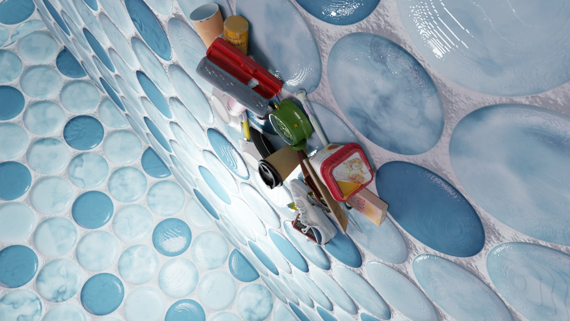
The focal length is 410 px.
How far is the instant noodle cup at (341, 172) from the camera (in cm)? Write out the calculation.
Opposite edges: (327, 144), (360, 190)
Actual size across the view ≈ 13.3 cm
Size in the image = √((360 − 327)² + (190 − 144)²) = 57 px
Distance from the camera = focal length × actual size ÷ size in the image = 410 × 13.3 ÷ 57 = 95.7 cm
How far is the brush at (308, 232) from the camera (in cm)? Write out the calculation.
Opposite edges: (295, 217), (322, 245)
Actual size across the view ≈ 13.4 cm
Size in the image = √((322 − 295)² + (245 − 217)²) = 39 px
Distance from the camera = focal length × actual size ÷ size in the image = 410 × 13.4 ÷ 39 = 140.9 cm
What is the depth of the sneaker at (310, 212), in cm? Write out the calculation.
Opposite edges: (289, 182), (329, 241)
Actual size across the view ≈ 23.1 cm
Size in the image = √((329 − 289)² + (241 − 182)²) = 71 px
Distance from the camera = focal length × actual size ÷ size in the image = 410 × 23.1 ÷ 71 = 133.4 cm
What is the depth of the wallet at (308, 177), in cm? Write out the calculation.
Opposite edges: (298, 150), (317, 200)
Actual size across the view ≈ 14.6 cm
Size in the image = √((317 − 298)² + (200 − 150)²) = 53 px
Distance from the camera = focal length × actual size ÷ size in the image = 410 × 14.6 ÷ 53 = 112.9 cm
